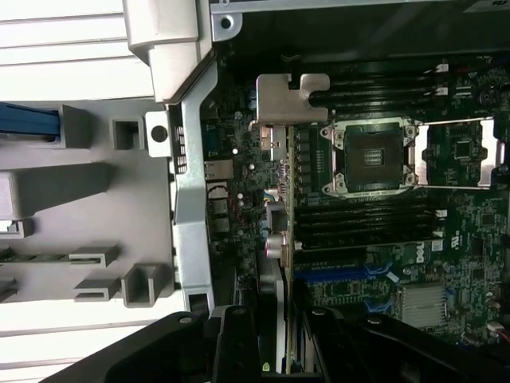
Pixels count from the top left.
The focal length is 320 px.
[request] Find the real distance, not the image one, between the CPU socket at column 372, row 151 and the motherboard at column 376, row 203. Answer in cm.
[reply] 5.3 cm.
[request] Determine whether the CPU socket at column 372, row 151 is wider than 13 cm.
[reply] No.
[request] What depth would a depth sensor at the camera report for the CPU socket at column 372, row 151 (cm)?
[reply] 30.6 cm.
